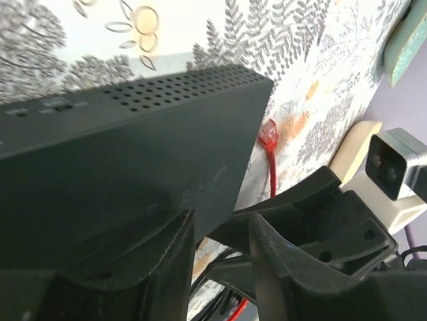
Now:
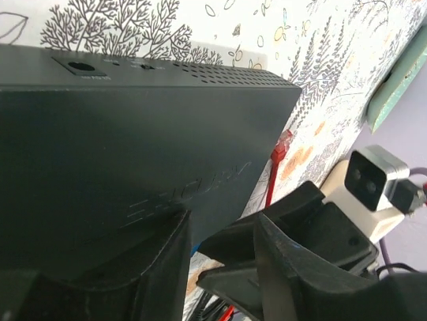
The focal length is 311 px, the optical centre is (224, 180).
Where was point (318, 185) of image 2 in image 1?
[330, 155]
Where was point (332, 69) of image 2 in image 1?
[310, 8]
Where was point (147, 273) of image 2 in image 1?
on the gripper
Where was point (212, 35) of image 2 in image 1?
out of view
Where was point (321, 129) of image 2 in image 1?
[315, 90]
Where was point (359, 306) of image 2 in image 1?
on the gripper
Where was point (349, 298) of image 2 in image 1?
on the gripper
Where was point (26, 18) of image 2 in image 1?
out of view
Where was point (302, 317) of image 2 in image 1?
on the gripper
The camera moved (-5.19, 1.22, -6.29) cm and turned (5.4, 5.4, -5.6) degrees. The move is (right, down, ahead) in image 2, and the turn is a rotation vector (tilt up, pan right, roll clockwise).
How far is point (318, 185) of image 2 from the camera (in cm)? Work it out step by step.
In image 1: (330, 155)
Lens distortion: small
Corrected for the turn = (330, 155) rotated by (-5.4, -5.4, 5.6) degrees = (299, 193)
Shift in x = 299 - 318 = -19 px
Pixels from centre = 299 - 224 = 75 px
Depth = (focal length * move right - pixels from centre * move ahead) / shift = (311 * (-5.19) - 75 * (-6.29)) / (-19) = (-1614.09 - (-471.75)) / (-19) = -1142.34 / (-19) = 60.1 cm
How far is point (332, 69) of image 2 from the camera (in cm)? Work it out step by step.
In image 1: (310, 8)
Lens distortion: small
Corrected for the turn = (310, 8) rotated by (-5.4, -5.4, 5.6) degrees = (290, 55)
Shift in x = 290 - 332 = -42 px
Pixels from centre = 290 - 224 = 66 px
Depth = (focal length * move right - pixels from centre * move ahead) / shift = (311 * (-5.19) - 66 * (-6.29)) / (-42) = (-1614.09 - (-415.14)) / (-42) = -1198.95 / (-42) = 28.5 cm
